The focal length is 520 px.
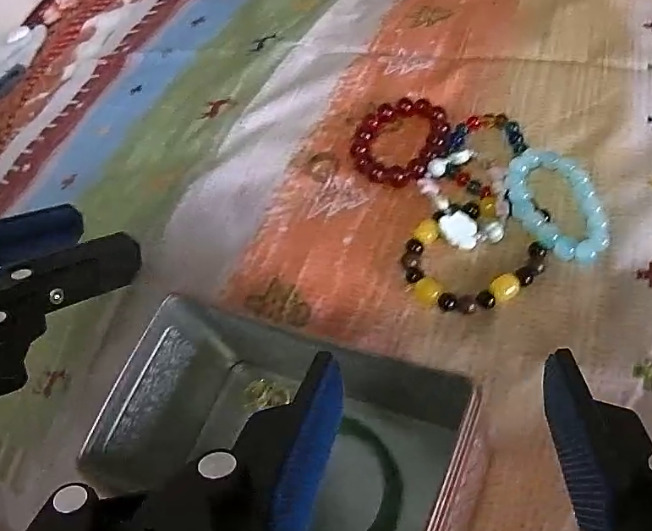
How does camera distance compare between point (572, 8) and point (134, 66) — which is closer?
point (572, 8)

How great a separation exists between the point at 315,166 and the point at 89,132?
0.900ft

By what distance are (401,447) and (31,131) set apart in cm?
53.9

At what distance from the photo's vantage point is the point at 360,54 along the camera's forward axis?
1.308 feet

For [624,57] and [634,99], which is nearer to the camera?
[634,99]

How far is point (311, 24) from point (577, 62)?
0.245 meters

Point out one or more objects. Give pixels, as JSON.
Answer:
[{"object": "pale blue bracelet", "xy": [558, 213]}]

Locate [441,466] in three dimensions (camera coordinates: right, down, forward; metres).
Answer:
(0.045, 0.086, 0.206)

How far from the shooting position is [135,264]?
0.575ft

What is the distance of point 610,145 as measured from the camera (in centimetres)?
27.2

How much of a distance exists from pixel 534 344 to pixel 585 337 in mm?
24

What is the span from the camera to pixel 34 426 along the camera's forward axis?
29.2 cm

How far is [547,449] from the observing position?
19.5 cm

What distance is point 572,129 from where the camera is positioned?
28.9cm

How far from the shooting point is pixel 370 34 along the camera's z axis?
0.412m

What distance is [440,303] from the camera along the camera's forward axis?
25.2 cm

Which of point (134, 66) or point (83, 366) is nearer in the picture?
point (83, 366)

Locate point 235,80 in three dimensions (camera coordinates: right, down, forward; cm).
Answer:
(-8.3, -15.6, 42.6)
